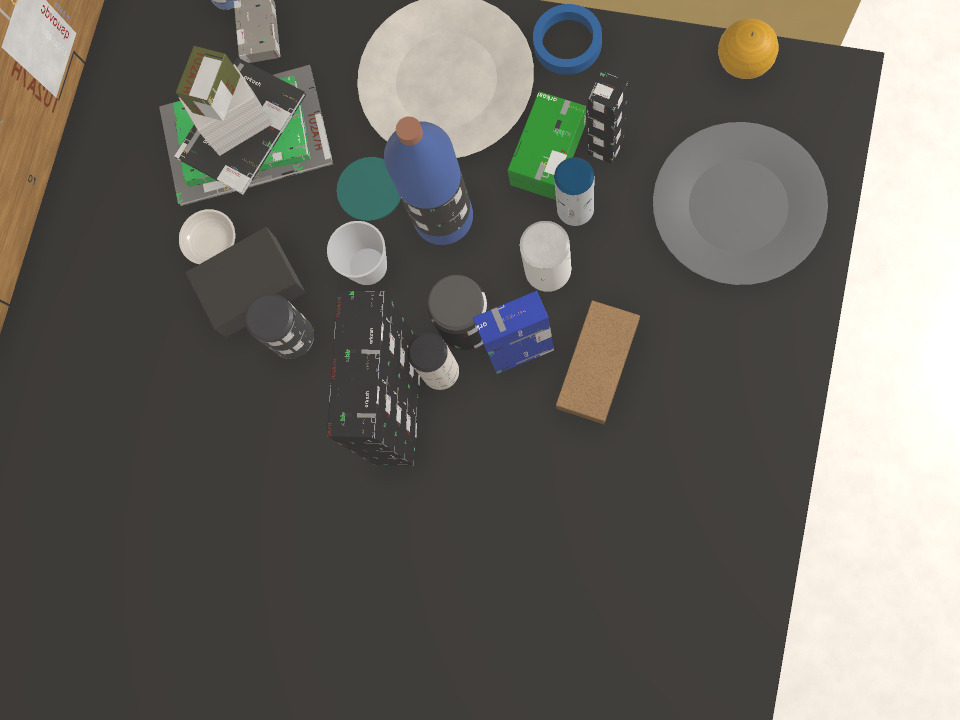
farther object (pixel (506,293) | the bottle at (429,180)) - Pixel (506,293)
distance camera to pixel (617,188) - 1.59 m
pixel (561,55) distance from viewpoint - 1.64 m
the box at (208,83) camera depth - 1.46 m
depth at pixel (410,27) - 1.66 m
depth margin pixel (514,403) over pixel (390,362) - 0.20 m
